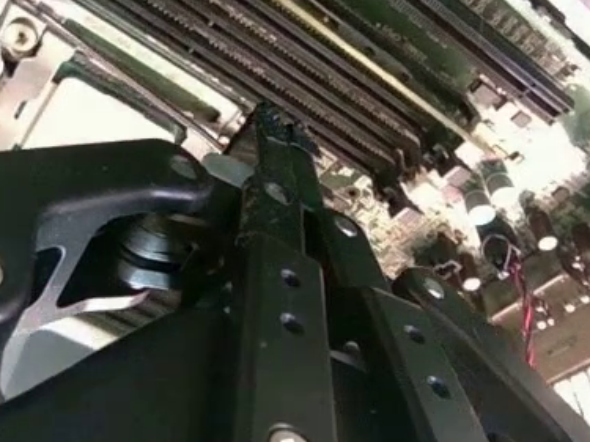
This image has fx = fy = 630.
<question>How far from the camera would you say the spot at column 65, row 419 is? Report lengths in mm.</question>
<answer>62</answer>
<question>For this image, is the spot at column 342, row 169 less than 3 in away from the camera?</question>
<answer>No</answer>
